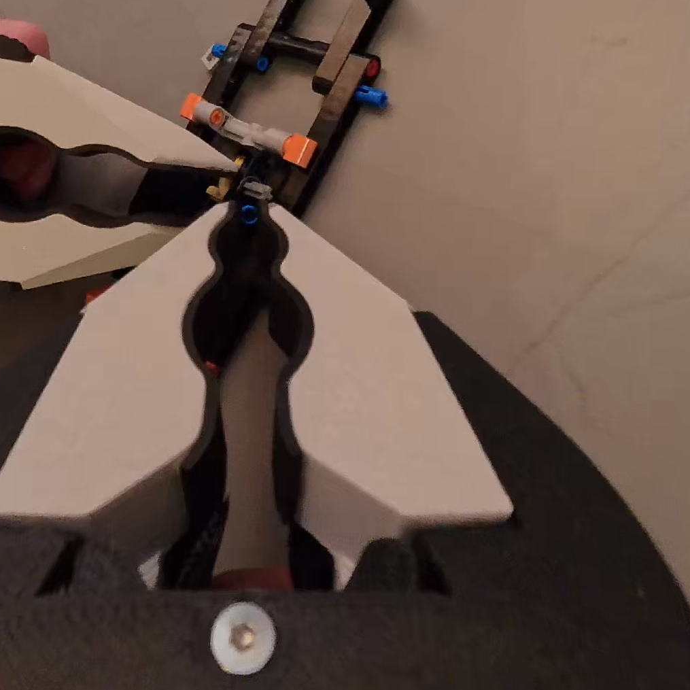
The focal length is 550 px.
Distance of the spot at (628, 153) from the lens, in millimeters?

About 129 mm

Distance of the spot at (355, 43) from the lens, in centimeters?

About 15.6 cm

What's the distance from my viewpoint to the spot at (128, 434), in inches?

About 2.8 in

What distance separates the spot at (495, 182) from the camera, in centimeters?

About 14.1 cm

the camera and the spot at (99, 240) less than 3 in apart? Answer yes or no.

No

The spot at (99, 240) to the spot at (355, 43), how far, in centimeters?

About 9.7 cm

